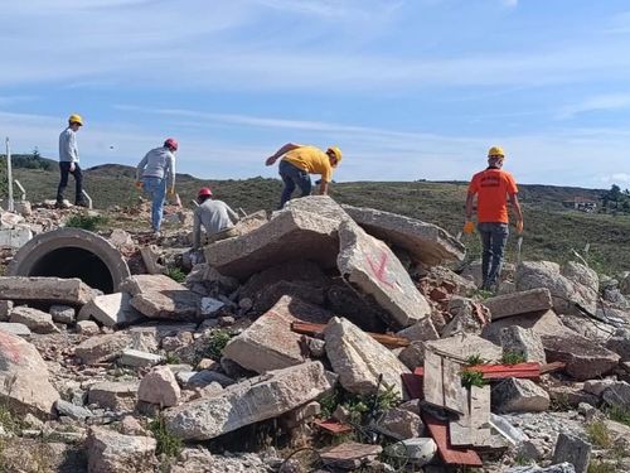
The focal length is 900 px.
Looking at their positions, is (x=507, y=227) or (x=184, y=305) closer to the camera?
(x=184, y=305)

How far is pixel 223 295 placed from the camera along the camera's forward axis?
8561 millimetres

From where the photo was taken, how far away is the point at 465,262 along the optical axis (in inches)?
452

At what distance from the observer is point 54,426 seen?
222 inches

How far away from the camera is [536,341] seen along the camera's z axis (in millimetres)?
7425

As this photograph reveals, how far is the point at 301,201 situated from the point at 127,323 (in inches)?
79.2

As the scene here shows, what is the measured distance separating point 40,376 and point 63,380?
53 cm

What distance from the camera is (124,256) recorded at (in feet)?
32.6

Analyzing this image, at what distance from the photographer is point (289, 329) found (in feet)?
22.7

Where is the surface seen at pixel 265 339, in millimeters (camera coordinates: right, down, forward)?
(-363, 754, 6593)

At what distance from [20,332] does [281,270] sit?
7.84 ft

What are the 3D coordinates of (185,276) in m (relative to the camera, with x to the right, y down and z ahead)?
(-1.33, 0.42, 9.33)

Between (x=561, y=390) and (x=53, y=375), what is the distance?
381 cm

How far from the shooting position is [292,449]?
18.5ft

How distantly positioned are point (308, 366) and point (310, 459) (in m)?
0.61

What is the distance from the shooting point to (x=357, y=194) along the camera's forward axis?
3930cm

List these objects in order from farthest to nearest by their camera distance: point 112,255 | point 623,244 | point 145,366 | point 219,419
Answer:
point 623,244, point 112,255, point 145,366, point 219,419

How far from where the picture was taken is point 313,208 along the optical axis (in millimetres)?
8602

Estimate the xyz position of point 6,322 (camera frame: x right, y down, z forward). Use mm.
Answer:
(-2653, 738, 7792)

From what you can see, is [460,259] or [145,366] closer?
[145,366]

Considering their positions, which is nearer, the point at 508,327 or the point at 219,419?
the point at 219,419

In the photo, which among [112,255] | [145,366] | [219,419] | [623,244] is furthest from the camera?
[623,244]

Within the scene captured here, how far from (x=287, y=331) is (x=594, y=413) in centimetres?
233
